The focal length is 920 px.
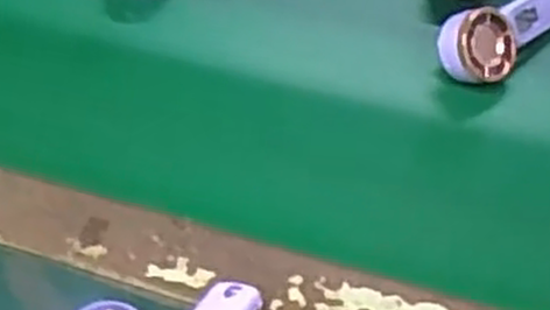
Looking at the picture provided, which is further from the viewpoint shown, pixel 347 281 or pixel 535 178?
pixel 535 178

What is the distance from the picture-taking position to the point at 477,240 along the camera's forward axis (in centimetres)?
49.9

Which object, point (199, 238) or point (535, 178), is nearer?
point (199, 238)

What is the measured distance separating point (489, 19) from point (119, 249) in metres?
0.232

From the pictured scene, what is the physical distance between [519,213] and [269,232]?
0.137m

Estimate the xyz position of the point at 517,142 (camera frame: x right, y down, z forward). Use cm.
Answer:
(13.0, -0.7, 50.4)

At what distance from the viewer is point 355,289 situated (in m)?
0.430

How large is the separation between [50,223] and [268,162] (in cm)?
14.1

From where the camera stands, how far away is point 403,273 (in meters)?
0.510

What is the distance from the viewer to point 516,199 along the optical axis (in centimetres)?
49.6

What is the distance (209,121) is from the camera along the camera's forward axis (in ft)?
1.790

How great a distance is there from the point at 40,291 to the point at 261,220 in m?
0.151

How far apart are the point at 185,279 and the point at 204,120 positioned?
0.137m

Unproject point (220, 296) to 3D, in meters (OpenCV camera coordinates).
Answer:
(-0.024, 0.063, 0.411)

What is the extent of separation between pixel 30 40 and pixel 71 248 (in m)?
0.173

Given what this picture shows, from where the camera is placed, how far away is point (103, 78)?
0.552 metres

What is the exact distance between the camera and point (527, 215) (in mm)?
493

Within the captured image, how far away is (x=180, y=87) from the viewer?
55.1 centimetres

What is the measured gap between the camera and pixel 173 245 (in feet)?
1.457

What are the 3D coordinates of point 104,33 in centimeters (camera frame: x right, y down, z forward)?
(-10.6, -7.5, 56.1)
